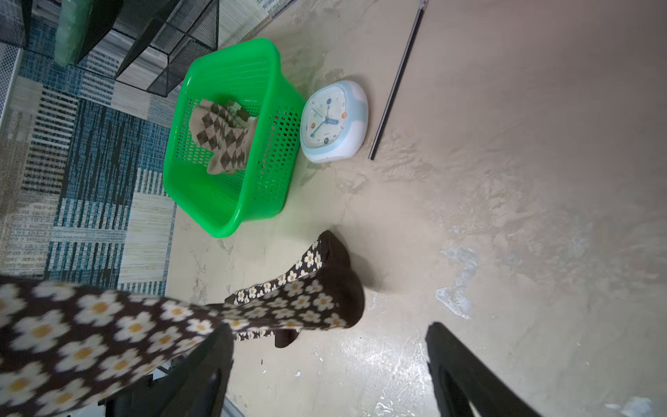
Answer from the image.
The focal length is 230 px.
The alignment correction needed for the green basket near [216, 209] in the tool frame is 20 centimeters left and 10 centimeters down.
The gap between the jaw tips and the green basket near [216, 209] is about 38 centimeters.
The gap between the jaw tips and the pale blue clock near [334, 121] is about 26 centimeters.
